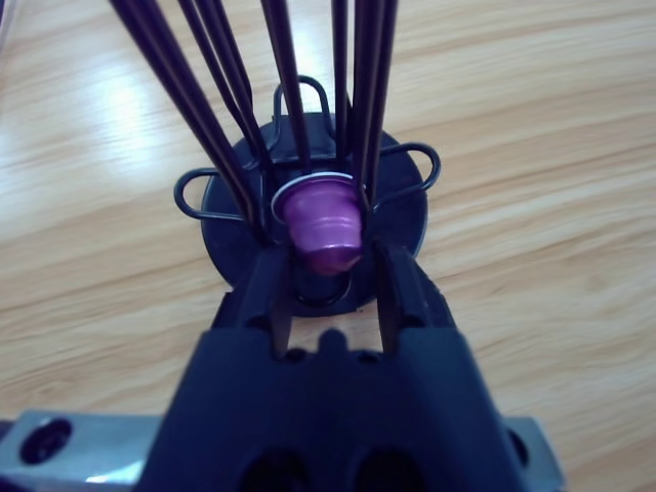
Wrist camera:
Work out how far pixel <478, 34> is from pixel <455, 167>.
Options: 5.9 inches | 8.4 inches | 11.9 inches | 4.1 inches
4.1 inches
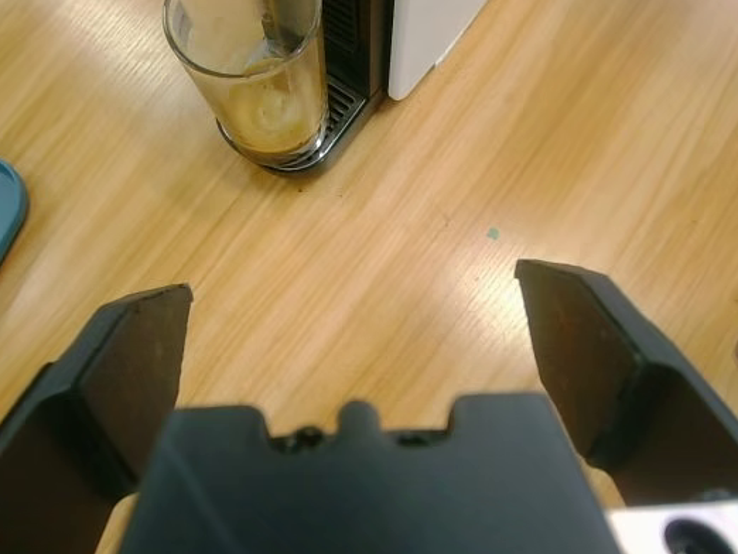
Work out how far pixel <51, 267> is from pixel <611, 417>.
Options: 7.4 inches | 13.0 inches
13.0 inches
